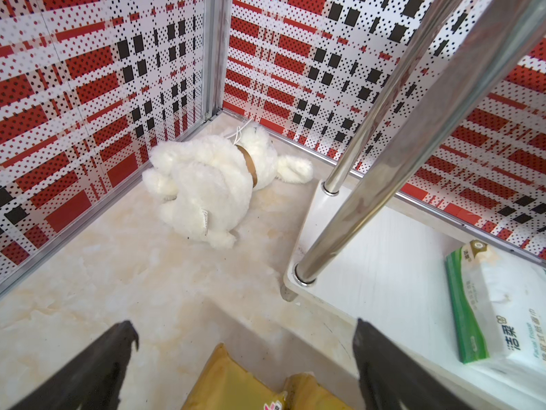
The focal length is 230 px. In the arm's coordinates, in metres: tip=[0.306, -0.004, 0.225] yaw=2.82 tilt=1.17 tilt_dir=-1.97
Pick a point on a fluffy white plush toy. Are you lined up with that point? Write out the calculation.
Fluffy white plush toy: at (205, 175)
Where the gripper would land, going straight down: (210, 375)
Error right in the picture ≈ -0.024 m
Error up in the picture ≈ 0.191 m
Picture right, in the arm's axes = (cos(yaw), sin(yaw)) = (cos(2.82), sin(2.82)) = (-0.949, 0.316)
Picture up, in the arm's axes = (-sin(yaw), cos(yaw)) = (-0.316, -0.949)
Move = error right * picture right + error up * picture up = -0.024 * (-0.949, 0.316) + 0.191 * (-0.316, -0.949) = (-0.038, -0.189) m
Goal = tip + move = (0.306, -0.004) + (-0.038, -0.189) = (0.268, -0.193) m
Length of the move = sqrt((-0.038)^2 + (-0.189)^2) = 0.193 m
Lined up (within 0.02 m)? 0.193 >= 0.02, so no
